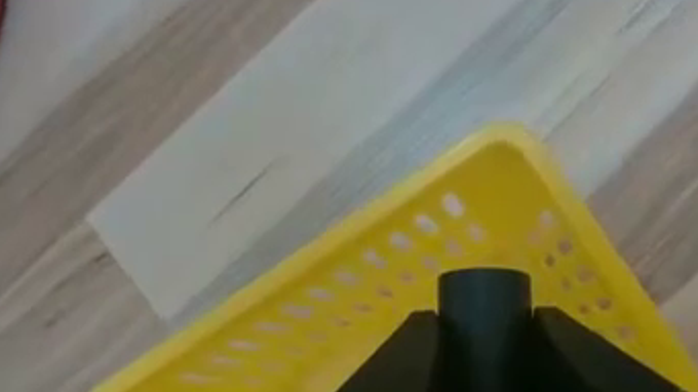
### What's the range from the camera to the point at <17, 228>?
Its depth is about 22 centimetres.

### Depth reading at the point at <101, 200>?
I'd say 21 centimetres.

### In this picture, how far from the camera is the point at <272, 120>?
It's 20 centimetres away.

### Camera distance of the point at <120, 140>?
That's 21 centimetres.

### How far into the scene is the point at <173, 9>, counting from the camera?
I'd estimate 21 centimetres.

